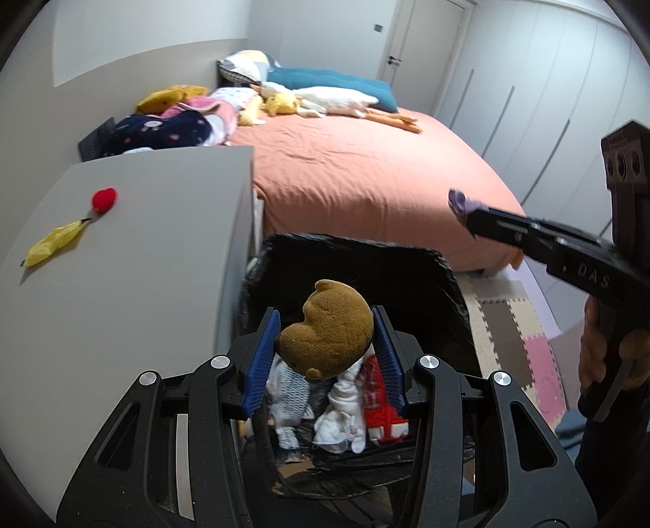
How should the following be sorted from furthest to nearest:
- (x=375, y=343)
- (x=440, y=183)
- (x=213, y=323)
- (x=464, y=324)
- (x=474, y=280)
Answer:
1. (x=474, y=280)
2. (x=440, y=183)
3. (x=464, y=324)
4. (x=213, y=323)
5. (x=375, y=343)

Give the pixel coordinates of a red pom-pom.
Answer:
[105,199]

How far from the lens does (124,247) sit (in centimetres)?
23.5

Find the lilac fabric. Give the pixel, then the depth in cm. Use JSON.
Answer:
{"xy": [459, 203], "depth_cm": 15.2}

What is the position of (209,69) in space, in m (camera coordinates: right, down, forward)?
(-0.741, -1.199, 1.121)

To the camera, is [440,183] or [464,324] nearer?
[464,324]

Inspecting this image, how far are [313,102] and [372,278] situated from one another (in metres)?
1.373

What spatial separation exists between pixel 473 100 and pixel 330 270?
2908 mm

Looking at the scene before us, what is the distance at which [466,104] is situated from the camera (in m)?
2.153

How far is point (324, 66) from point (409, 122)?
1539 mm

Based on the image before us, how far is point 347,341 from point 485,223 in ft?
0.397

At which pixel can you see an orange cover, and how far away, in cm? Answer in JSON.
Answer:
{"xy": [366, 171], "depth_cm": 101.4}

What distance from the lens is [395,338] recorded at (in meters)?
0.092

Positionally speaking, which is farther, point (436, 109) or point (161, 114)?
point (436, 109)

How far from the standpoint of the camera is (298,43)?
196.2 cm

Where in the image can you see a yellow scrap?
(55, 243)

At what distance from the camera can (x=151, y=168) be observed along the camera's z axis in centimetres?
34.3

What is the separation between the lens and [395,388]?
0.239 ft

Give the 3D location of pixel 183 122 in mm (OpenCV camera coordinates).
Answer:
(-362, -348, 493)

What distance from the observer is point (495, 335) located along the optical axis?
1.102 m

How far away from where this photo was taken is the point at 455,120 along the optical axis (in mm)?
2406
